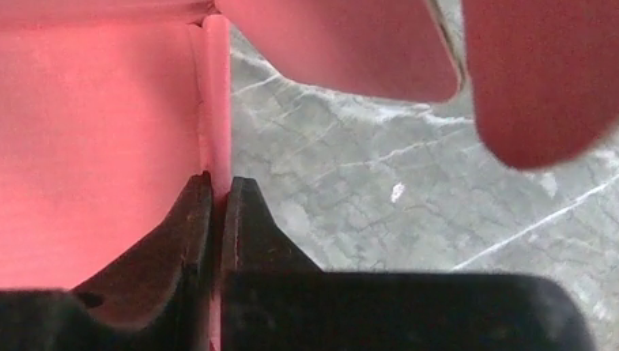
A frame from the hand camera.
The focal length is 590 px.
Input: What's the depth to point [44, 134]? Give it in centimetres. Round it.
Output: around 14 cm
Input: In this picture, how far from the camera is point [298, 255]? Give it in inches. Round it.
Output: around 4 in
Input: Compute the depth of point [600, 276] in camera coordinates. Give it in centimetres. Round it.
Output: around 22 cm
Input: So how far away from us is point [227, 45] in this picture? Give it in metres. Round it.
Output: around 0.14 m
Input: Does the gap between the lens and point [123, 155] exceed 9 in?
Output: no
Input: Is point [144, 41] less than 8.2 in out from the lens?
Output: yes
